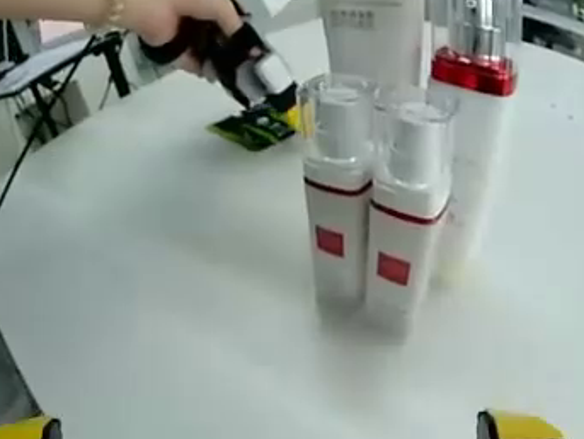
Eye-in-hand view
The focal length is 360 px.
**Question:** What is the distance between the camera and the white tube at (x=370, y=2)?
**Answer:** The camera is separated from the white tube at (x=370, y=2) by 14.6 cm.

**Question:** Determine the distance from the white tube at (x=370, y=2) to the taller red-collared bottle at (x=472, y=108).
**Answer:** Measured point to point, the white tube at (x=370, y=2) and the taller red-collared bottle at (x=472, y=108) are 6.8 cm apart.

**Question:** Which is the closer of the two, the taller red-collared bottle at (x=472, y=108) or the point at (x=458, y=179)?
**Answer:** Of the taller red-collared bottle at (x=472, y=108) and the point at (x=458, y=179), the shallower in depth is the taller red-collared bottle at (x=472, y=108).

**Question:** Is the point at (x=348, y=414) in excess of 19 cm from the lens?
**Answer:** no

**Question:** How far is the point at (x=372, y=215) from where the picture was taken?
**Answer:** From the lens, the point at (x=372, y=215) is about 14.1 cm away.

